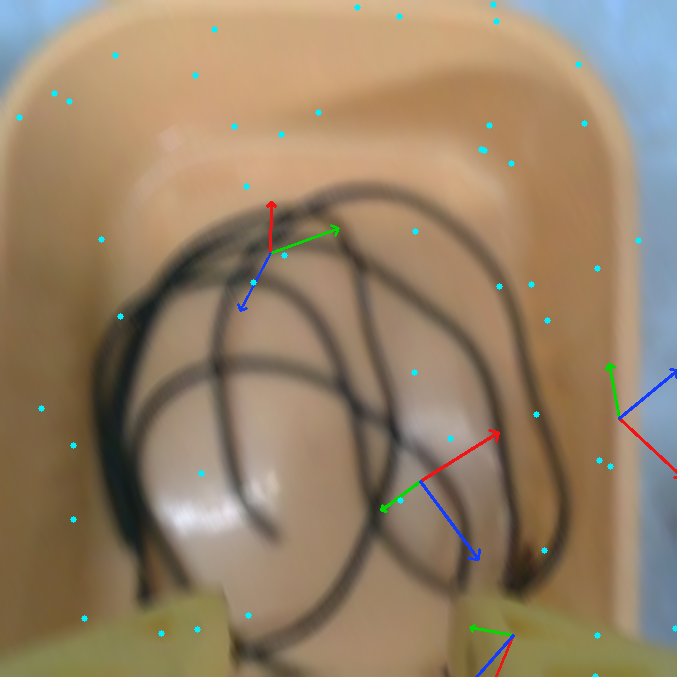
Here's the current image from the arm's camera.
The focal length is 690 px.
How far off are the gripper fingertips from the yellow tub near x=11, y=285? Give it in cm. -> 13.2 cm
